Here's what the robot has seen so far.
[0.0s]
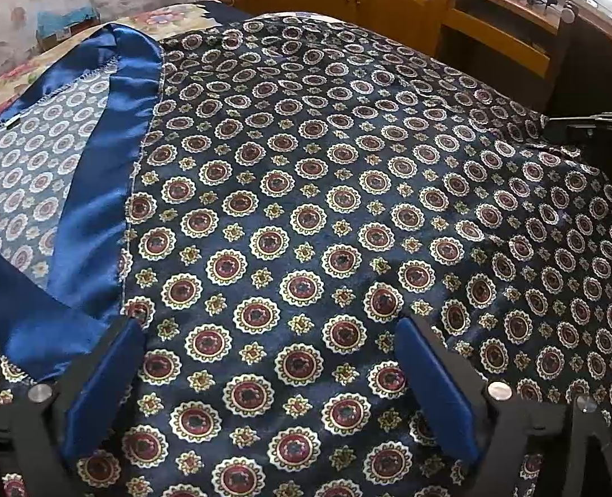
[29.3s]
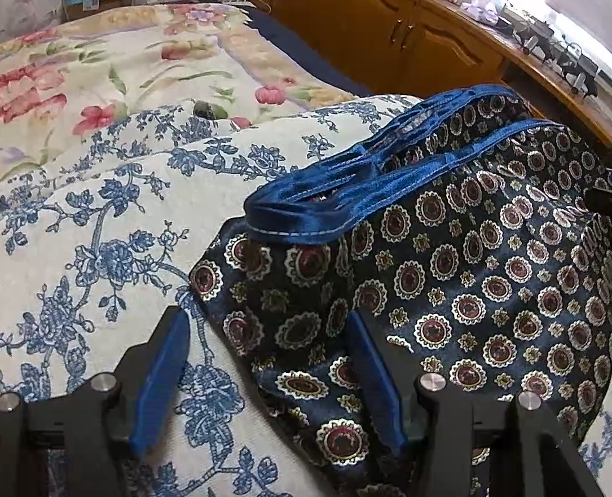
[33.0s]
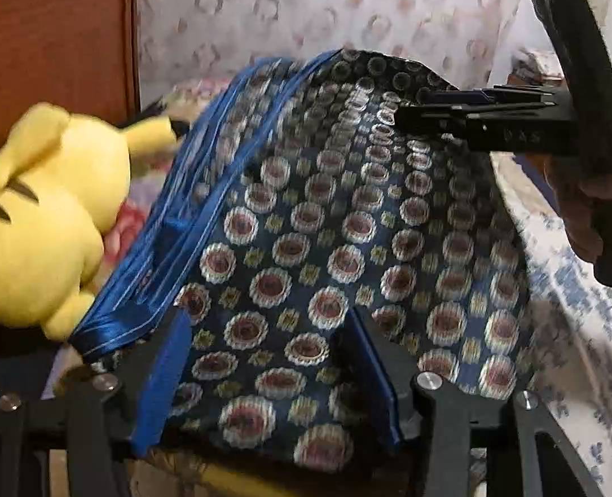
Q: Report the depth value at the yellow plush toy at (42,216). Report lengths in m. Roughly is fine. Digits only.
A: 0.34
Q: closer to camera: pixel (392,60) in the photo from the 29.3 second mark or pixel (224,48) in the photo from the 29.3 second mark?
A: pixel (224,48) in the photo from the 29.3 second mark
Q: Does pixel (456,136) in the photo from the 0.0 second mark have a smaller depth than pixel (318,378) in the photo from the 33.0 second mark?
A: No
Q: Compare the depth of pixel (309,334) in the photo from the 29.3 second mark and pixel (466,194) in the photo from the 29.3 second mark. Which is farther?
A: pixel (466,194) in the photo from the 29.3 second mark
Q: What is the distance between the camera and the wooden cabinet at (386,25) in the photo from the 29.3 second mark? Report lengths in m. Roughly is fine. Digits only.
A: 1.14
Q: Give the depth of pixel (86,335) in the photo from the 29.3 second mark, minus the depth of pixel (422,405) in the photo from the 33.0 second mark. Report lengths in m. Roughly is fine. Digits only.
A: 0.04
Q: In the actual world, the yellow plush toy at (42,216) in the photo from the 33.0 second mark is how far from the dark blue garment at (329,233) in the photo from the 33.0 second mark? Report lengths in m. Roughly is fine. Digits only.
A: 0.39
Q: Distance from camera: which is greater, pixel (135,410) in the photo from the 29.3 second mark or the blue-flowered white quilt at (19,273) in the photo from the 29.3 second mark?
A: blue-flowered white quilt at (19,273) in the photo from the 29.3 second mark
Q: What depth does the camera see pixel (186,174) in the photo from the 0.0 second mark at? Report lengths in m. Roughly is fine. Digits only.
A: 0.15
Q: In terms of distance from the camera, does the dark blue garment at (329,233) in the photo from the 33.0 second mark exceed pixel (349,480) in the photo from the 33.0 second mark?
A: Yes
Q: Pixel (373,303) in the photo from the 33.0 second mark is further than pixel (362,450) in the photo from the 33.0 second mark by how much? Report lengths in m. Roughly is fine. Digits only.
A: 0.05
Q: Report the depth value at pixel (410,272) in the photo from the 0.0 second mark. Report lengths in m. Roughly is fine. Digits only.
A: 0.13
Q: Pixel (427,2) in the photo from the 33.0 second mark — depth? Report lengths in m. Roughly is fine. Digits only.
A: 1.52
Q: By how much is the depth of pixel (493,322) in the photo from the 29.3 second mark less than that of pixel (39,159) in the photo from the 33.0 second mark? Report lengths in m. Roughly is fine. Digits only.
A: 0.23
